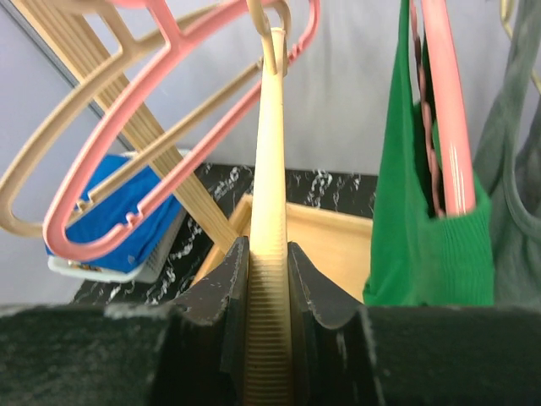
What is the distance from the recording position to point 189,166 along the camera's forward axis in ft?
1.19

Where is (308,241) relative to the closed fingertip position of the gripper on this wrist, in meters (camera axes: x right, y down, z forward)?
(0.074, 0.052, 0.530)

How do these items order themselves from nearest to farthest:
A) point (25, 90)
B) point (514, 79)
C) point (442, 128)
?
point (442, 128) < point (514, 79) < point (25, 90)

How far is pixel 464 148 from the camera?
143 millimetres

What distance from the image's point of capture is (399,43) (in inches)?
10.62

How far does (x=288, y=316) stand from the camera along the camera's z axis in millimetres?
105

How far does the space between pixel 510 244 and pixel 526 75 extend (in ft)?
0.49

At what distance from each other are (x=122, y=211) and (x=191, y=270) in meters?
0.20

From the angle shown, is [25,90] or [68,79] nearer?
[25,90]

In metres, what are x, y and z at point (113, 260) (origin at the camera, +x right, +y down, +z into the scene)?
(-0.330, 0.110, 0.678)

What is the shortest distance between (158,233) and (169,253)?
119 millimetres

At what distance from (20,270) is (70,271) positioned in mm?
133

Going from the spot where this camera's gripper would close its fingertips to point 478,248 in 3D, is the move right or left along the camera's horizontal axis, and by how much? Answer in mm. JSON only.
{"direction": "right", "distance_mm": 86}

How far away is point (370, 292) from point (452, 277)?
0.39 metres

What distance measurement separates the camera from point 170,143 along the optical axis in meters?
0.40

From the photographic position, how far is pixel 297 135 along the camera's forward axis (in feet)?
2.36

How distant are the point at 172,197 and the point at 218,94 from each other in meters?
0.35

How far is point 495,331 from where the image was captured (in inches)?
1.28

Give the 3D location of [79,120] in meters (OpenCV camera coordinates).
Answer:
(-0.480, -0.213, 0.812)

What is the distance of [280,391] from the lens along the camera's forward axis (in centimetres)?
9.3

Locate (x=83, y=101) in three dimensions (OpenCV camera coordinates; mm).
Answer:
(-188, -104, 323)

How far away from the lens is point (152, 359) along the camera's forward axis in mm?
31

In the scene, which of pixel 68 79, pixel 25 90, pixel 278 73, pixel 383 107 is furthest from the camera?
pixel 68 79

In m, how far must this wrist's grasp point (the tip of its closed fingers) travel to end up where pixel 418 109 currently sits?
0.20

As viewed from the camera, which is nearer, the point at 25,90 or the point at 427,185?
the point at 427,185

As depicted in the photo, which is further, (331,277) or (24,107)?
(24,107)

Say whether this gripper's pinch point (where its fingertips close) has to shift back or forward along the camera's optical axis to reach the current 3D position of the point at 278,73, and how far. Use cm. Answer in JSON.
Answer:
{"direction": "forward", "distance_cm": 2.7}
